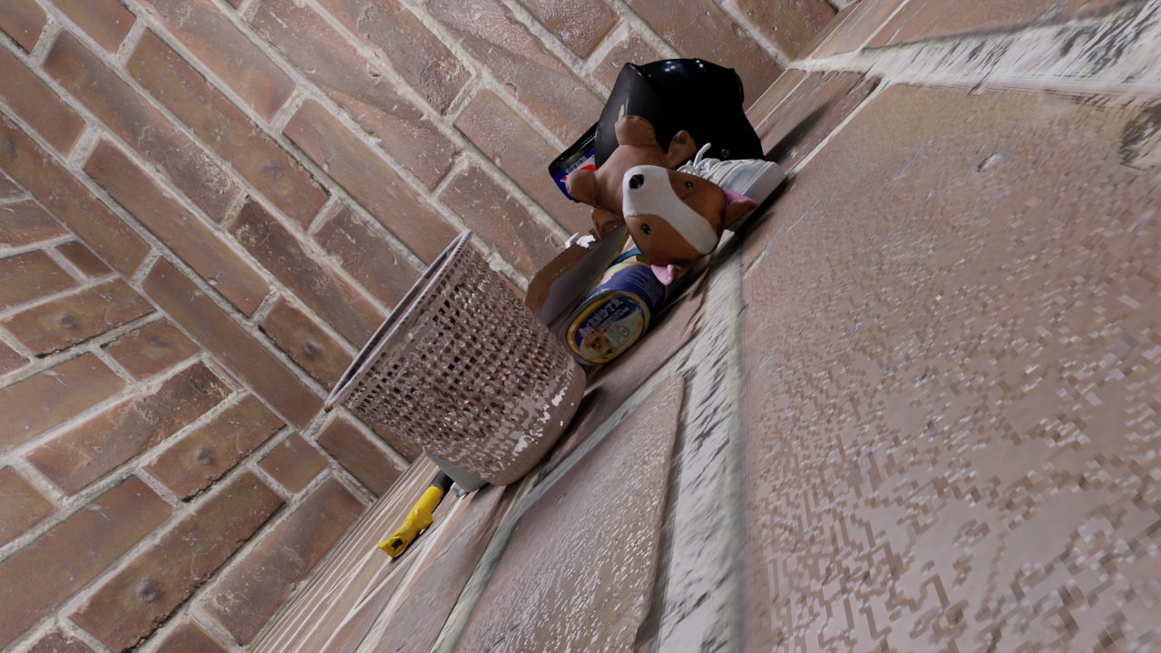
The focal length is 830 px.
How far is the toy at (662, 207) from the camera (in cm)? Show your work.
Edges: (616, 121), (732, 224)
Real size ≈ 15.9 cm
Apparent size = √((732 - 616)² + (224 - 121)²) = 155 px
Depth = focal length × real size / apparent size = 830 × 15.9 / 155 = 85.1 cm
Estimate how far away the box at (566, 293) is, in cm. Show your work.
Edges: (623, 226), (562, 346)
Real size ≈ 16.5 cm
Apparent size = √((623 - 562)² + (346 - 226)²) = 135 px
Depth = focal length × real size / apparent size = 830 × 16.5 / 135 = 101.4 cm
